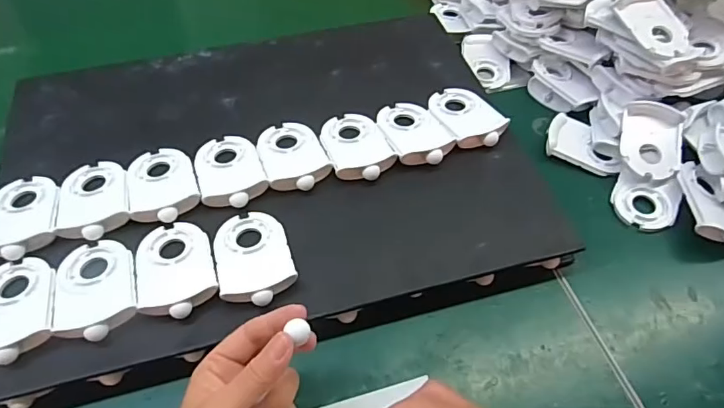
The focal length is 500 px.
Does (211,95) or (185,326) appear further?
(211,95)

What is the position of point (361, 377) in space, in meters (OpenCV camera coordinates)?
(-0.001, 0.134, 0.386)

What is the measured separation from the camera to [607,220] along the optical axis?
0.475 metres

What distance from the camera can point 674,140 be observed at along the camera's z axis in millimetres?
499

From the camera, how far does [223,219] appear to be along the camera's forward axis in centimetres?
43.2

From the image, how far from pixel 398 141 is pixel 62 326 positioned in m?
0.314

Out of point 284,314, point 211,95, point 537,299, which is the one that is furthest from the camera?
point 211,95

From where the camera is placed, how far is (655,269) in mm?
447

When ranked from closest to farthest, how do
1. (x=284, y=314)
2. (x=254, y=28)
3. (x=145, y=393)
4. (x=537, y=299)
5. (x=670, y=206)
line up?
(x=284, y=314), (x=145, y=393), (x=537, y=299), (x=670, y=206), (x=254, y=28)

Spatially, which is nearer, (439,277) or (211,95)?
(439,277)

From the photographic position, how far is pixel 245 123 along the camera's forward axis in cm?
50.5

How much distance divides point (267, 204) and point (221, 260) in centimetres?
6.8

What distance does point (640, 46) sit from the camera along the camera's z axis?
0.498 meters

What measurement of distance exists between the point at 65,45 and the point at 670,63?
1202 millimetres

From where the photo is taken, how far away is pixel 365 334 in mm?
408

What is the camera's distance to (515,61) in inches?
23.60

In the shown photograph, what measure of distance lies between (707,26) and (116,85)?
2.107ft

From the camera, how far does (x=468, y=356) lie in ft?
1.295

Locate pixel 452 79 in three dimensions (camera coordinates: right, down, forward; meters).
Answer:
(0.098, -0.135, 0.545)

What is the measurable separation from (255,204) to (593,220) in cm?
31.5

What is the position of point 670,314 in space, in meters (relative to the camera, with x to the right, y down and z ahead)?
(0.257, 0.092, 0.418)

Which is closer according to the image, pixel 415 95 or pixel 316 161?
pixel 316 161

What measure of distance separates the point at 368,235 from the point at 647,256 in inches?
10.00
